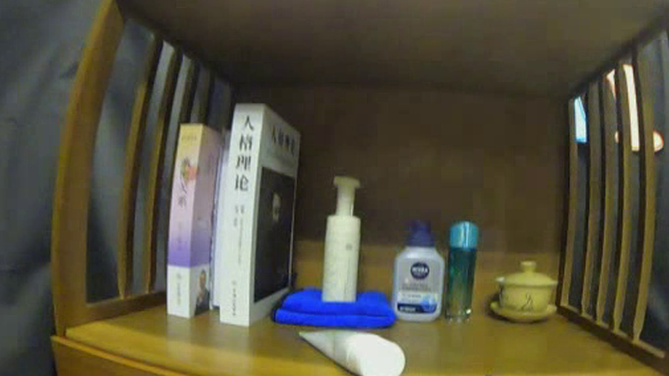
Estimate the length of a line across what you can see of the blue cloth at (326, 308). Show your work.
True span ≈ 12.8 cm
Opposite edges: (279, 306), (393, 311)
Apparent span = √((393 − 279)² + (311 − 306)²) = 114 px
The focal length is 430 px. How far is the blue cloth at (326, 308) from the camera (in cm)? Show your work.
Depth = focal length × true span / apparent span = 430 × 12.8 / 114 = 48.3 cm
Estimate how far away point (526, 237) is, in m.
0.610
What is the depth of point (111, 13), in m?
0.323
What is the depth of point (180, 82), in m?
0.489
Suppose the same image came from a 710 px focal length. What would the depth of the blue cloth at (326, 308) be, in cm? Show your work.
Depth = focal length × true span / apparent span = 710 × 12.8 / 114 = 79.7 cm
